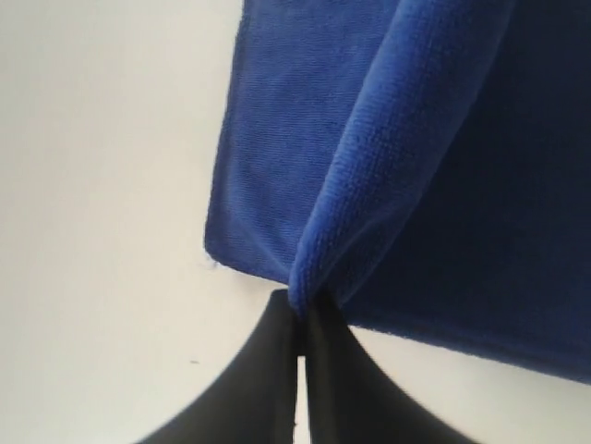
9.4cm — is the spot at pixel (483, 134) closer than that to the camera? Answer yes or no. no
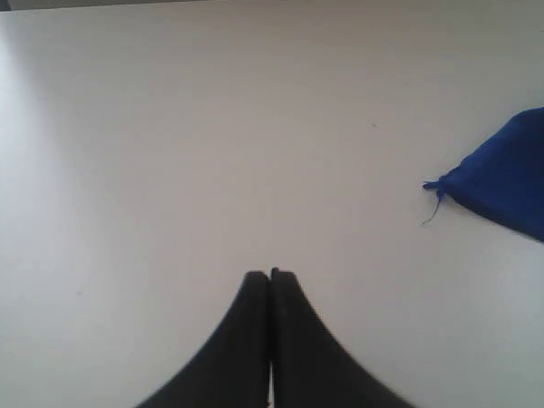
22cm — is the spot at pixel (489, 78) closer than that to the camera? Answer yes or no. no
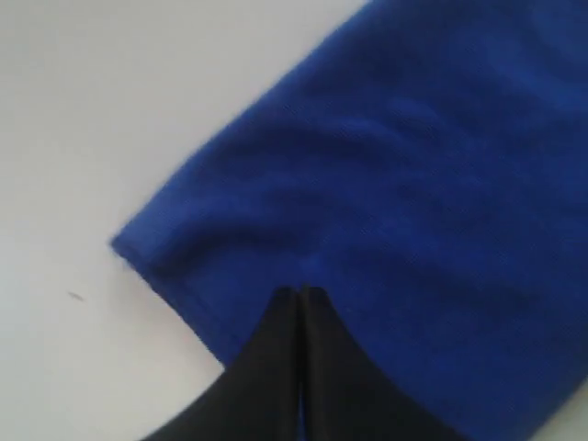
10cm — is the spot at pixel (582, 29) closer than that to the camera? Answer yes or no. no
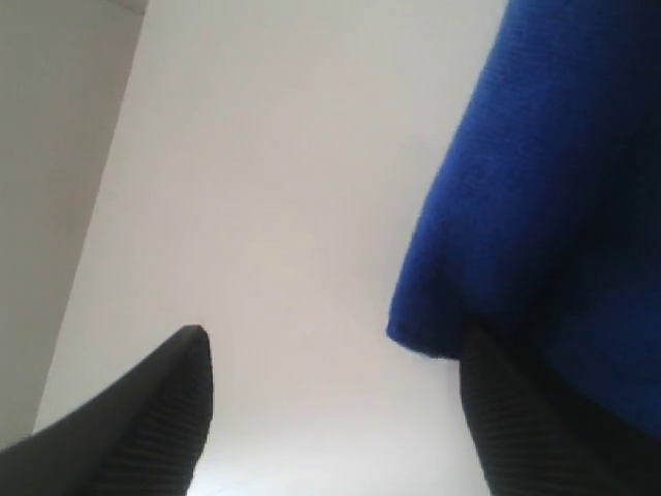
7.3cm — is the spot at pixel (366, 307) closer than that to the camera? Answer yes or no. no
